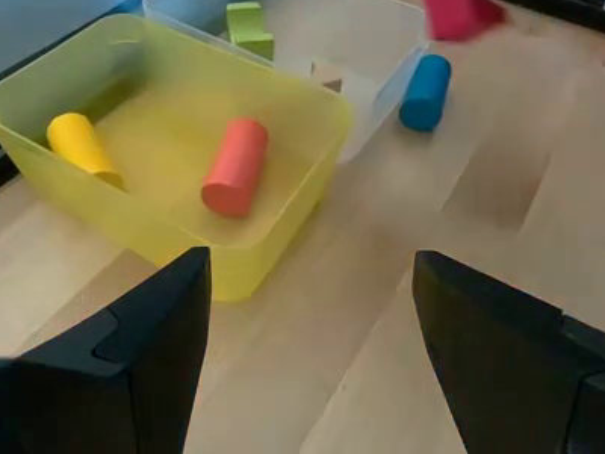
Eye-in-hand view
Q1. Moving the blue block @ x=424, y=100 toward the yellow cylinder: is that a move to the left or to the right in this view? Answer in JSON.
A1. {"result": "left"}

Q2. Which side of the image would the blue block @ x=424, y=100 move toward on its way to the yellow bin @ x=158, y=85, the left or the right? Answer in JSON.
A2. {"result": "left"}

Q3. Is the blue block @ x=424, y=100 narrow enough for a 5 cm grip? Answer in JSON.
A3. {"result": true}

